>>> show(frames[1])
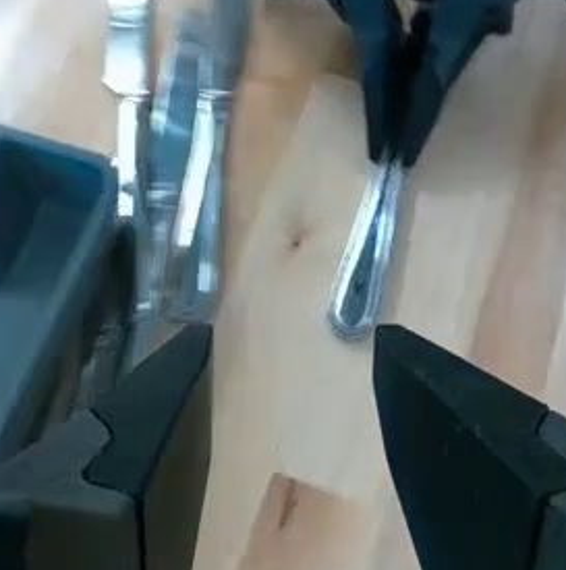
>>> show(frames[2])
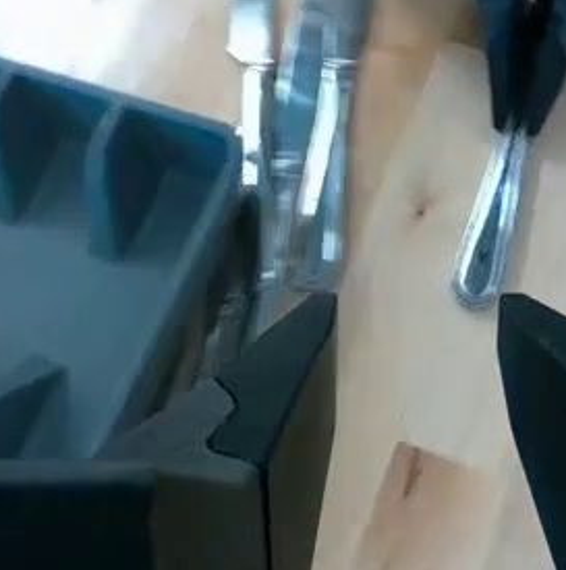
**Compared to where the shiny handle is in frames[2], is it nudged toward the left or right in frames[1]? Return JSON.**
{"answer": "left"}

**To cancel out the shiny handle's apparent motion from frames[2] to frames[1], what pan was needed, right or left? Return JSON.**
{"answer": "left"}

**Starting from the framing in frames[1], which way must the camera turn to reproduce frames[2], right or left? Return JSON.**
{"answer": "left"}

